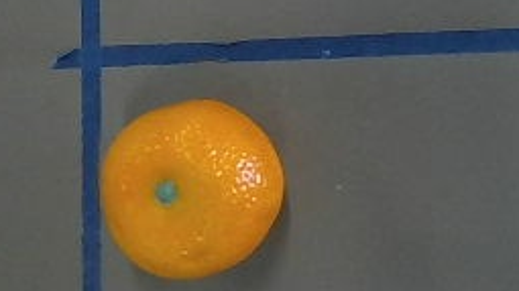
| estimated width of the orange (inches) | 2.9 |
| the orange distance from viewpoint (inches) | 14.7 |
